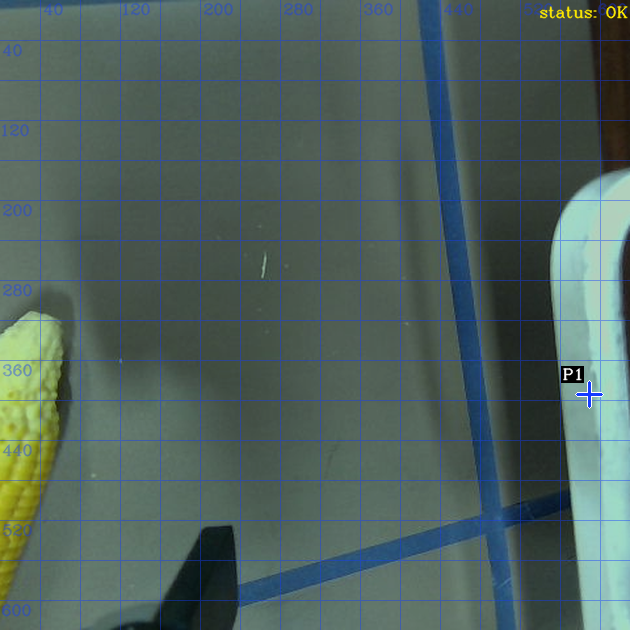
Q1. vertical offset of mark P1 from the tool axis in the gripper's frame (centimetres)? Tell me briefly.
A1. A correction of 4.6 centimeters up.

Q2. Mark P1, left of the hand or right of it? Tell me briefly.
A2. Confirmed: right.

